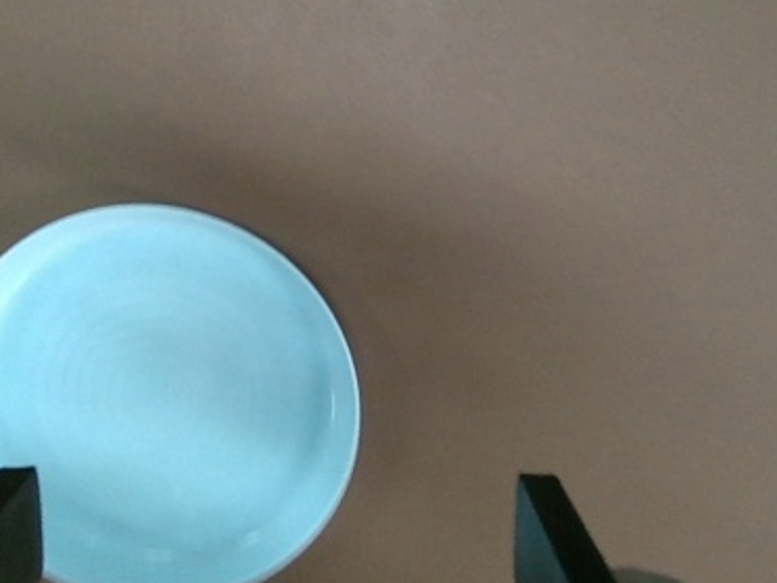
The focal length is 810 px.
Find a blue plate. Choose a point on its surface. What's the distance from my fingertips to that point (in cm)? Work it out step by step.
Where the fingertips would meet: at (286, 494), depth ≈ 16.4 cm
Blue plate: at (140, 354), depth ≈ 36.5 cm
Ahead = object depth − fingertip depth = 36.5 − 16.4 = 20.1 cm
Right of the fingertips ≈ -7.9 cm
Down from the fingertips ≈ 1.0 cm
Total distance = √(ahead² + right² + down²) = √(20.1² + (-7.9)² + 1.0²) = 21.6 cm
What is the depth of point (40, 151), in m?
0.354
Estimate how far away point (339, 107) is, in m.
0.349
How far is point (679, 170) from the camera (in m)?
0.351
